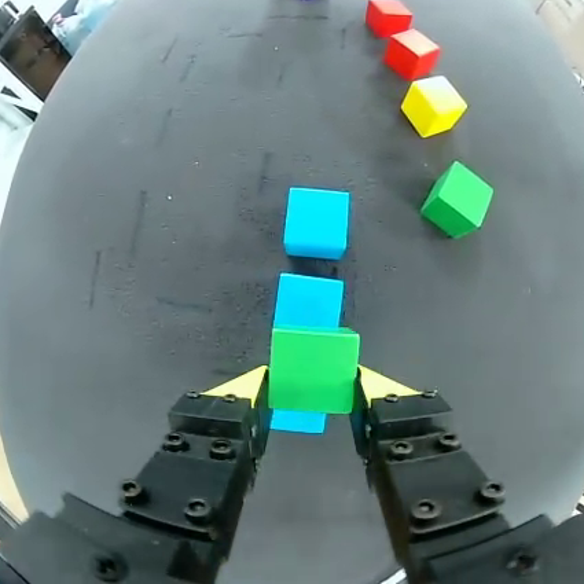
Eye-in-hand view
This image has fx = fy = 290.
Question: i need the depth for the green cube seen at (313, 363)
I need it in millimetres. Leave out the unit.
Answer: 98

Question: What distance separates the red cube seen at (411, 54) from the camera in millimetres? Leave out the unit.
Answer: 167

Question: Width across the green cube seen at (313, 363), please. I need it in millimetres. Leave out the unit.
Answer: 31

